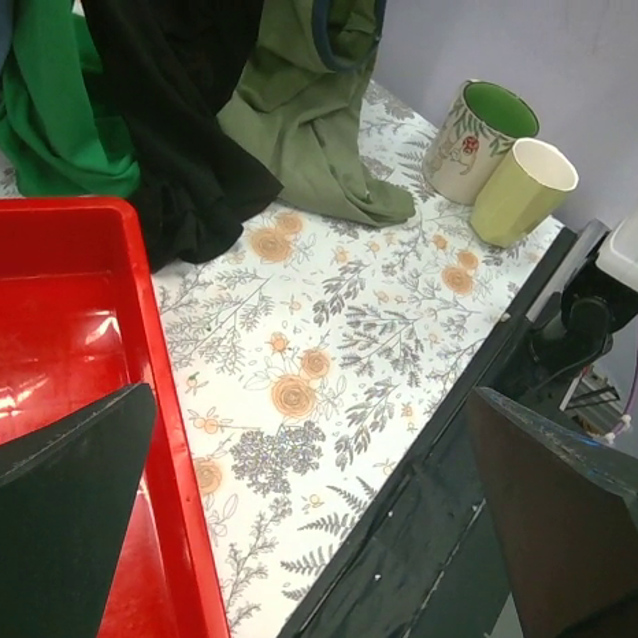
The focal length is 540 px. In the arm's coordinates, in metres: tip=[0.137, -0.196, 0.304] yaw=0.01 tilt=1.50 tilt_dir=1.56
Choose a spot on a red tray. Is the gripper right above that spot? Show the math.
Red tray: at (21, 307)
Spot straight below the gripper: (197, 561)
Error right in the picture ≈ -0.159 m
Error up in the picture ≈ 0.197 m
Picture right, in the arm's axes = (cos(yaw), sin(yaw)) = (cos(0.01), sin(0.01)) = (1.000, 0.010)
Picture up, in the arm's axes = (-sin(yaw), cos(yaw)) = (-0.010, 1.000)
Move = error right · picture right + error up · picture up = -0.159 · (1.000, 0.010) + 0.197 · (-0.010, 1.000) = (-0.161, 0.195) m
Goal = tip + move = (0.137, -0.196) + (-0.161, 0.195) = (-0.024, -0.001) m
Length of the move = √((-0.161)² + 0.195²) = 0.253 m
Lined up (within 0.02 m)? 0.253 ≥ 0.02, so no
